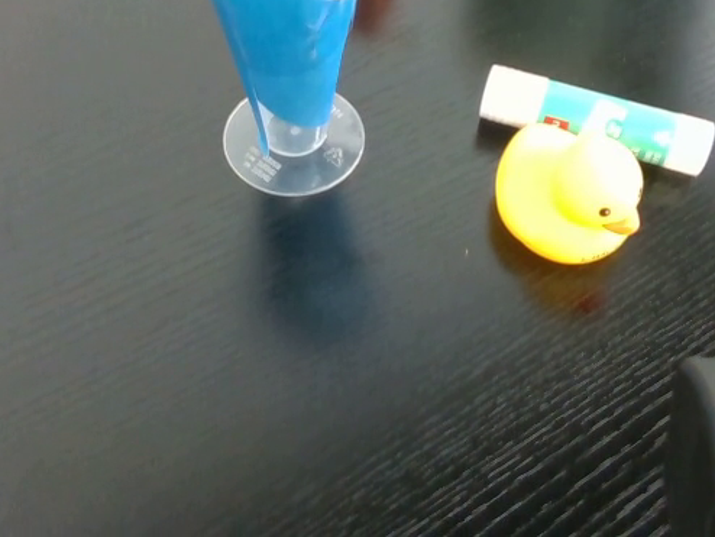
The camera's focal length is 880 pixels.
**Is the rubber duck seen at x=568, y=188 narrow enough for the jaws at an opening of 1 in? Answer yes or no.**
no

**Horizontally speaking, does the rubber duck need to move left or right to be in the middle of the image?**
left

